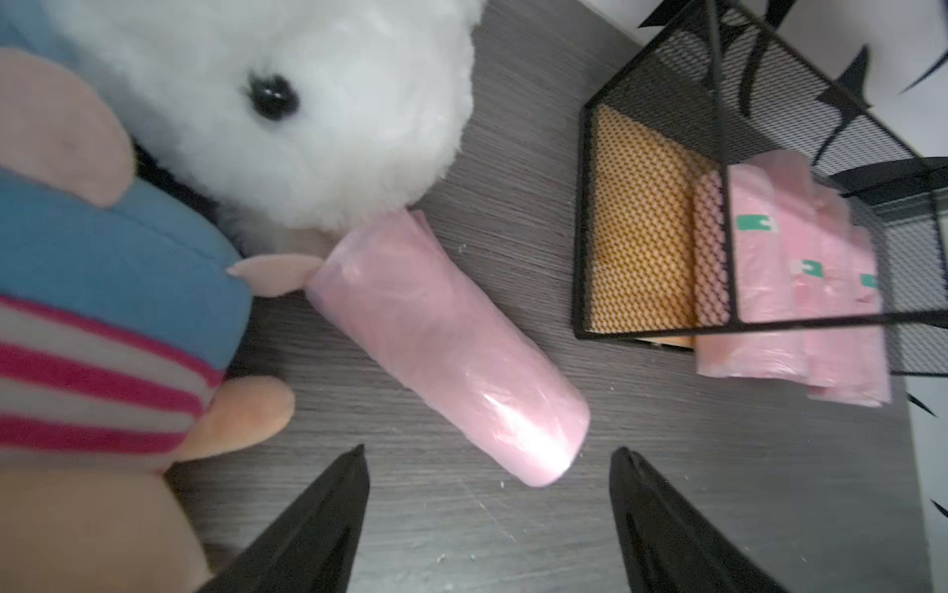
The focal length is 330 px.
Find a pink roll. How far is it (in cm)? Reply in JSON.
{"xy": [390, 289], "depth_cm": 11.9}
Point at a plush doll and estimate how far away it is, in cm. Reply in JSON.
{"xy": [297, 105], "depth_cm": 8.8}
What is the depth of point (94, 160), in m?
0.075
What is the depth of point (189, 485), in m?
0.124
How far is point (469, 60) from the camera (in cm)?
12.2
